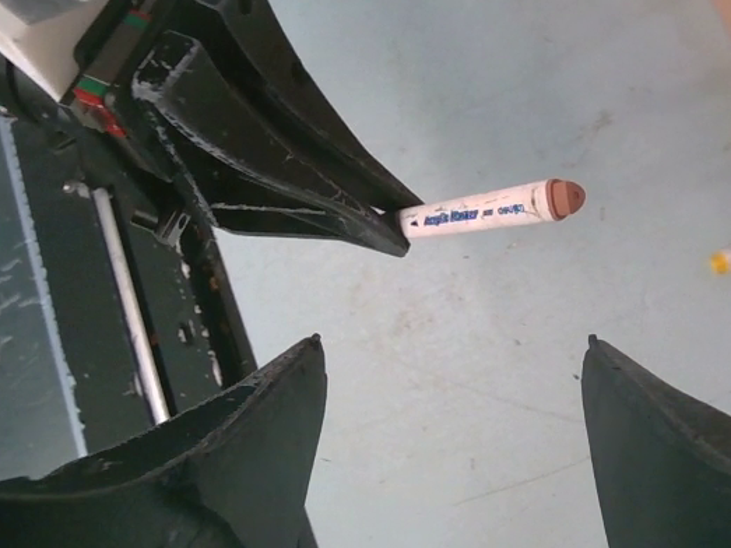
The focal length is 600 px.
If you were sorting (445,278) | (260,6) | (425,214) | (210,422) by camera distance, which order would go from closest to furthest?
(210,422)
(260,6)
(425,214)
(445,278)

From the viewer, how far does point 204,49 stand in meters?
0.181

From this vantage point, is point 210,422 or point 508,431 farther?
point 508,431

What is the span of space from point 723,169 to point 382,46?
0.753 feet

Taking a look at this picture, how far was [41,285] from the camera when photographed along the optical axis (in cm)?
50.1

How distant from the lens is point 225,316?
1.468 ft

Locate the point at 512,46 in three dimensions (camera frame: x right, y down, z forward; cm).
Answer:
(9.2, -14.2, 36.8)

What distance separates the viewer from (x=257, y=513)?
9.9 centimetres

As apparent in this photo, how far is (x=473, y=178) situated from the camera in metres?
0.369

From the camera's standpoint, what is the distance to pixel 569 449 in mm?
326

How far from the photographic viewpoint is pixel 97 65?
176 mm

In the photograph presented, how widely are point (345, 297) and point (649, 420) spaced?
311mm

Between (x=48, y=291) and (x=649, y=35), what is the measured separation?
461 mm

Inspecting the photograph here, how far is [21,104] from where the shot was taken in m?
0.223

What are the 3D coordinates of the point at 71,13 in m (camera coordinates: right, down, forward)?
(-0.074, -0.067, 0.168)

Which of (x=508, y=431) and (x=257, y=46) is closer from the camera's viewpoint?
(x=257, y=46)

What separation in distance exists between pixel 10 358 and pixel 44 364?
0.034m

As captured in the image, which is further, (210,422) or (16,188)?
(16,188)

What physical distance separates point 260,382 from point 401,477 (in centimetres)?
27.4

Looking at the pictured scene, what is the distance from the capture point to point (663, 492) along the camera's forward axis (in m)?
0.084

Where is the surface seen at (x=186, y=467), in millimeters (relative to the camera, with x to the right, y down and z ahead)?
(-22, 24, 78)

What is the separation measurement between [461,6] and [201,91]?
10.19 inches

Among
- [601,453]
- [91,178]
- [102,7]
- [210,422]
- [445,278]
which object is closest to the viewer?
[210,422]
